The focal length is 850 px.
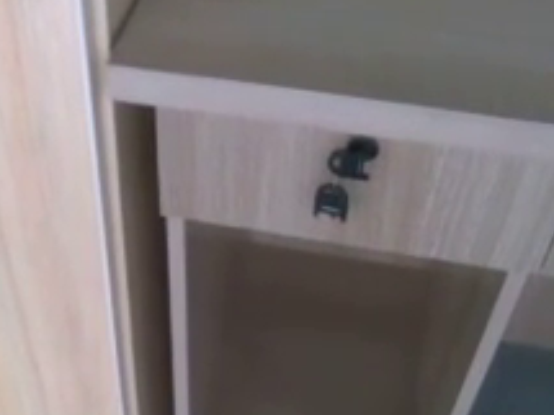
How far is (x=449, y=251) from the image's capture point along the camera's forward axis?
646mm

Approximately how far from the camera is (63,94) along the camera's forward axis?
1.890ft

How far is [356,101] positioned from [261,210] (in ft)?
0.405

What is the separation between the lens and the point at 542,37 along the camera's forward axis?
62.5 centimetres

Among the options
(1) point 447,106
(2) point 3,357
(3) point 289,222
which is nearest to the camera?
(1) point 447,106

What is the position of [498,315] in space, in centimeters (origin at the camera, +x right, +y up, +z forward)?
(17.5, -8.9, 70.8)

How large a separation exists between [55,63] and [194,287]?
10.79 inches

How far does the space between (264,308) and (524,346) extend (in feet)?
1.330

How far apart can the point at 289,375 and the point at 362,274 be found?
0.626 feet

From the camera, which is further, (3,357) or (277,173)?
(3,357)

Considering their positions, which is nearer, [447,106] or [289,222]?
[447,106]

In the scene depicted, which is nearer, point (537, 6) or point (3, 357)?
point (537, 6)

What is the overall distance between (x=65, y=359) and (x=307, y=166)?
0.328 m

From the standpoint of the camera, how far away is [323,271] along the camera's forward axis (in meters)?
1.165

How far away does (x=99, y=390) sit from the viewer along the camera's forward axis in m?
0.806

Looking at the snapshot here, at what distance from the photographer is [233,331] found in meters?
1.091

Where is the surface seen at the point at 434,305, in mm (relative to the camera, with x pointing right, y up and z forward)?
(177, -116, 1012)

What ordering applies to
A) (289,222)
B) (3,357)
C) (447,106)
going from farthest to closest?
(3,357) → (289,222) → (447,106)

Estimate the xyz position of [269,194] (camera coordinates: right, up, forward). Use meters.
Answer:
(-0.009, 0.008, 0.627)

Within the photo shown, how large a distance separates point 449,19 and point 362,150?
0.403 feet

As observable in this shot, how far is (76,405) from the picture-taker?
830mm

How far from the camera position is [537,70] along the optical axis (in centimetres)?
59.6

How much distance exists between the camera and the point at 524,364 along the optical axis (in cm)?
124.1
